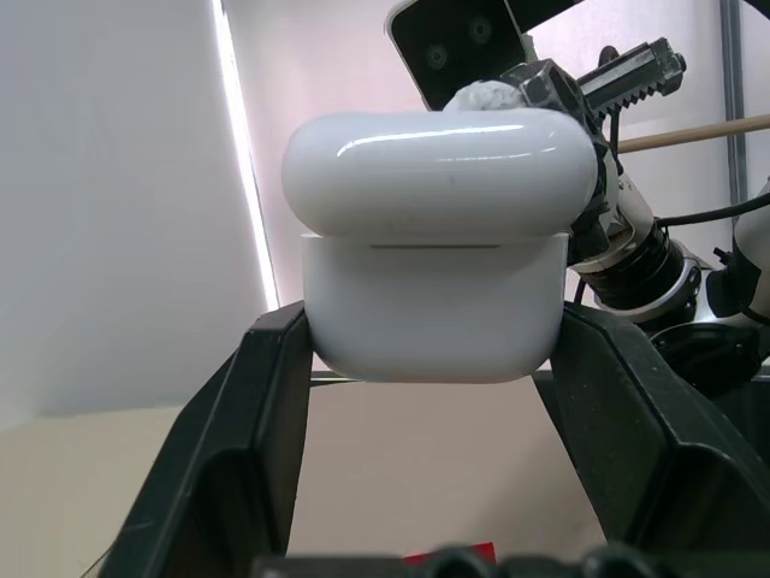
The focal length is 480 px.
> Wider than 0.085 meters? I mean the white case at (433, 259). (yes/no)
no
